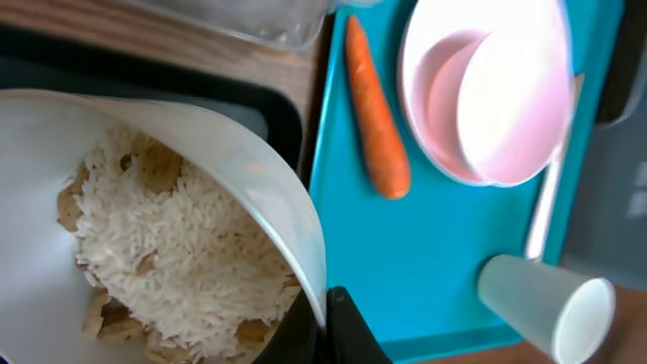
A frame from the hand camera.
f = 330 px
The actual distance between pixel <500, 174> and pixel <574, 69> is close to 17.2cm.
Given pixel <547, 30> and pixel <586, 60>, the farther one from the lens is pixel <586, 60>.
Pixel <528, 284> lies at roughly 28.7cm from the camera.
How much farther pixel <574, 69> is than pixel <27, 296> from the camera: 22.7cm.
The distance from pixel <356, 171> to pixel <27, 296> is 19.5cm.
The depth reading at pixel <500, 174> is 26.4cm.
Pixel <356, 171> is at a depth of 25.2cm.
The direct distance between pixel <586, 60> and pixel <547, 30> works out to 9.8cm.
